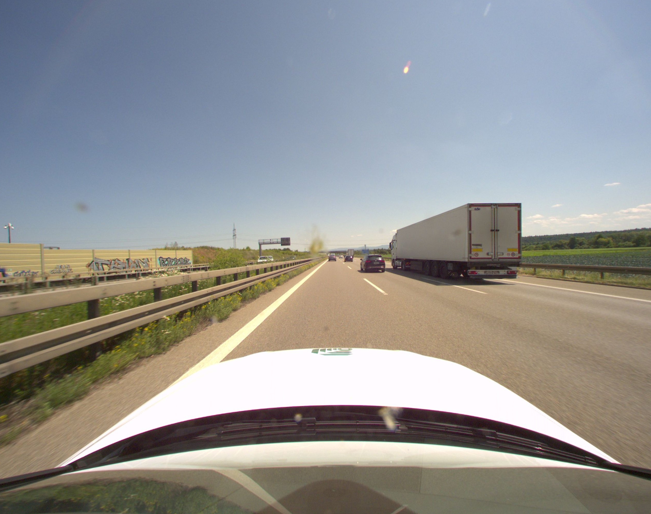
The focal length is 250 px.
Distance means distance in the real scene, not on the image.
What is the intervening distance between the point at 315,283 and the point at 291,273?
3646 millimetres

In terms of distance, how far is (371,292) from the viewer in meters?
10.2

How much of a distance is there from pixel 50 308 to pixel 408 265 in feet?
72.6

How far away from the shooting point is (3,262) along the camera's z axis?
21.5 metres

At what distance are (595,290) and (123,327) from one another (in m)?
15.4

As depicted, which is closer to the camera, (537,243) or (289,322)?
(289,322)

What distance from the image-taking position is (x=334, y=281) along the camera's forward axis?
49.3 feet

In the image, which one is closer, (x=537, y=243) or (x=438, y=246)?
(x=537, y=243)

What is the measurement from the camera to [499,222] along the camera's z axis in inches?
439

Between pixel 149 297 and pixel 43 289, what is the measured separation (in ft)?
6.76

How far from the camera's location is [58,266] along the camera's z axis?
25779 millimetres

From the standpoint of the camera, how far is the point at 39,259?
2415 centimetres

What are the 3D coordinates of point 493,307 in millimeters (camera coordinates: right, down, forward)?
(4812, 1424, 7126)

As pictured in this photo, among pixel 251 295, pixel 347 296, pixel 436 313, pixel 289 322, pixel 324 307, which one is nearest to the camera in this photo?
pixel 289 322

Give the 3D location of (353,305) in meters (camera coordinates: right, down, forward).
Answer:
(0.88, 1.48, 7.77)

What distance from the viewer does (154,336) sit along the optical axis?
165 inches

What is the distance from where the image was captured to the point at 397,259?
2561 cm

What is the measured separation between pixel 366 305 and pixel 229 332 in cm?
414

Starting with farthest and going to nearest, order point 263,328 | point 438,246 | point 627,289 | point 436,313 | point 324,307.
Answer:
point 438,246 → point 627,289 → point 324,307 → point 436,313 → point 263,328

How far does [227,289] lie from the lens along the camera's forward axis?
293 inches

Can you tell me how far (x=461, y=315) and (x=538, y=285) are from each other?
29.0 ft

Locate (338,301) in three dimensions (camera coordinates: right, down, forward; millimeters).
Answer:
(468, 1497, 8625)

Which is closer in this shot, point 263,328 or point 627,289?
point 263,328
